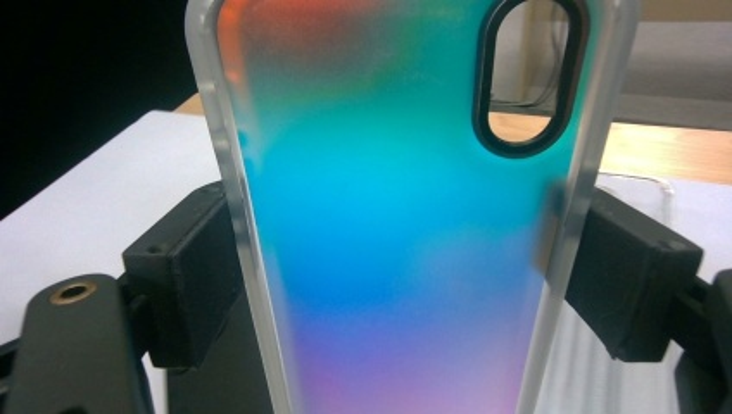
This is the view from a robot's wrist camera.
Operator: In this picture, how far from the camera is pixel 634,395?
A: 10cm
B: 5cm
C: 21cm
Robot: C: 21cm
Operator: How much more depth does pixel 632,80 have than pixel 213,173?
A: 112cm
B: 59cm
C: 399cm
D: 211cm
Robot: A: 112cm
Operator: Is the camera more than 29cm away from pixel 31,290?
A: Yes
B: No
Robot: A: Yes
